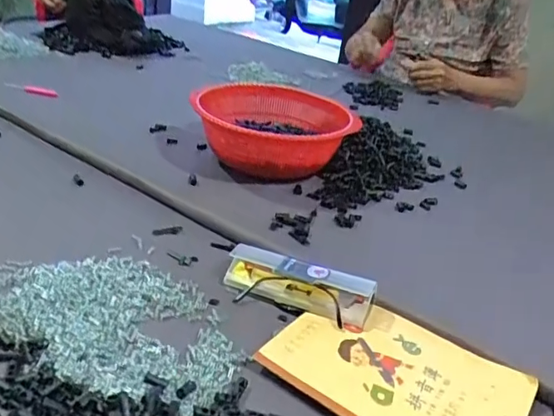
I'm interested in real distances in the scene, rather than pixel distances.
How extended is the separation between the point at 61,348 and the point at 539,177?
831 millimetres

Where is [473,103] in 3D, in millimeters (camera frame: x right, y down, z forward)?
(536, -284, 1421)

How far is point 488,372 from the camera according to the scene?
18.79 inches

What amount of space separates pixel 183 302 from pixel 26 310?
0.468 feet

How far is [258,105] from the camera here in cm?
85.3

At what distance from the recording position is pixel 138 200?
707mm

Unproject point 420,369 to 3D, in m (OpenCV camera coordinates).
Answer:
(0.128, 0.144, 0.466)

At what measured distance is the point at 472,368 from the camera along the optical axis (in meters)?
0.481

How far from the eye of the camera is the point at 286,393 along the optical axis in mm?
437

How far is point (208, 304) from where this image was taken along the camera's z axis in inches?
20.78

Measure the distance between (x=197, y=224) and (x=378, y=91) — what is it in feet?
2.205

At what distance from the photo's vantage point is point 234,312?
52.5 cm

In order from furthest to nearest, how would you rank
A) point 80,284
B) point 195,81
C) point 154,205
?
1. point 195,81
2. point 154,205
3. point 80,284

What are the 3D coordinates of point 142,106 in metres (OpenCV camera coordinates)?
(-0.338, -0.254, 1.313)

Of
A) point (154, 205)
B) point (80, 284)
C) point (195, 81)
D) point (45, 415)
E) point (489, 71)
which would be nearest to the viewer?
point (45, 415)

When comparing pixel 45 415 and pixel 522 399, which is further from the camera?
pixel 522 399

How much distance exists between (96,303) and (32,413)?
13.4cm

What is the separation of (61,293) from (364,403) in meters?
0.296

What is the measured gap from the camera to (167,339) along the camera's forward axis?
1.557 ft

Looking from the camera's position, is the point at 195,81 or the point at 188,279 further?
the point at 195,81

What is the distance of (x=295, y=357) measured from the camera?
1.503 ft

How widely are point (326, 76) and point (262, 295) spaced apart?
95.3 cm

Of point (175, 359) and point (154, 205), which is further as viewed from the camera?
point (154, 205)
